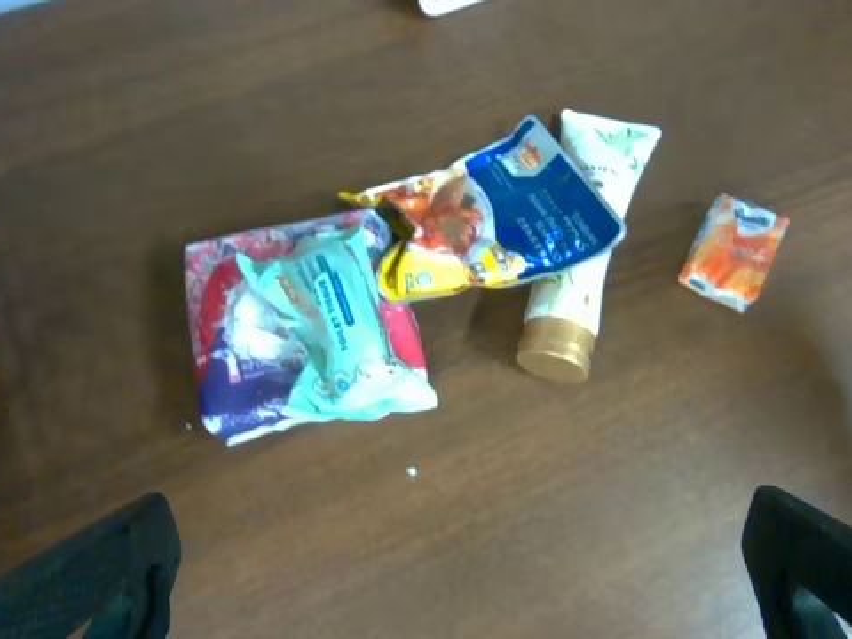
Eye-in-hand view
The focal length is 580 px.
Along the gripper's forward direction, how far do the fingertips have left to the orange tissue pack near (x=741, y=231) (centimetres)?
32.5 cm
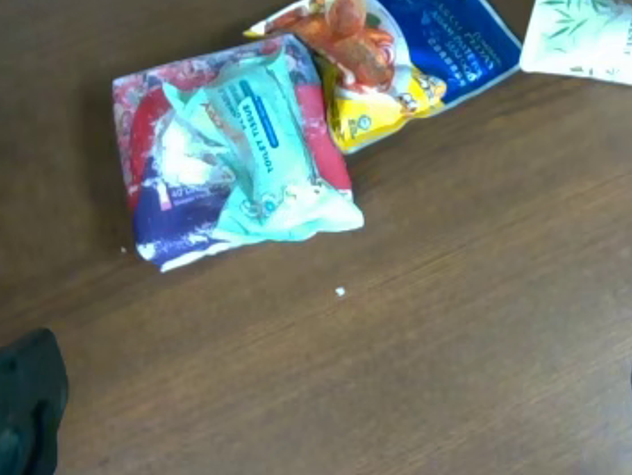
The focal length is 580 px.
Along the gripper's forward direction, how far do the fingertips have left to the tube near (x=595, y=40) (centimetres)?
32.0 cm
